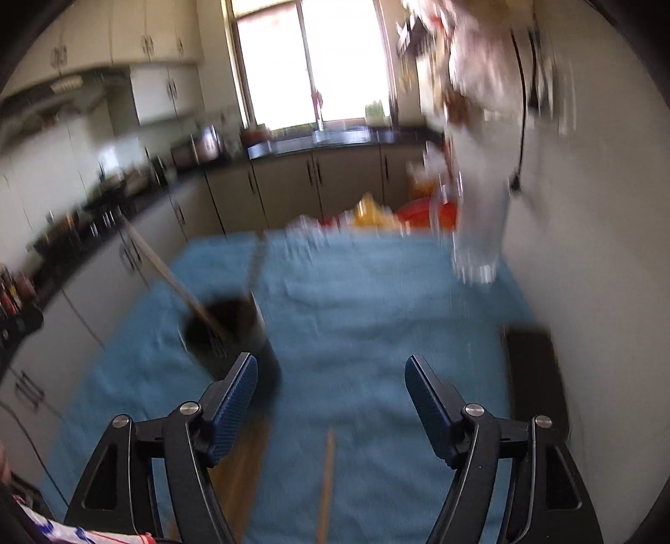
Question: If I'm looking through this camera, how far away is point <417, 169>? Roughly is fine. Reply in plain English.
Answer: From the lens, point <417, 169> is about 106 centimetres away.

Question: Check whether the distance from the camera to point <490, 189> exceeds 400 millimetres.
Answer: No.

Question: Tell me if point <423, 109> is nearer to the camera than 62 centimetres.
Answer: No.

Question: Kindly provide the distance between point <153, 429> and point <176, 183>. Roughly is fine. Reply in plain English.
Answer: Taking depth into account, point <153, 429> and point <176, 183> are 162 centimetres apart.

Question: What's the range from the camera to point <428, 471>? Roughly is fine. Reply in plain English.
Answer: Point <428, 471> sits 18 centimetres from the camera.

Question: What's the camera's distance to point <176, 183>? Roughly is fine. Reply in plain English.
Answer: The distance between the lens and point <176, 183> is 125 centimetres.

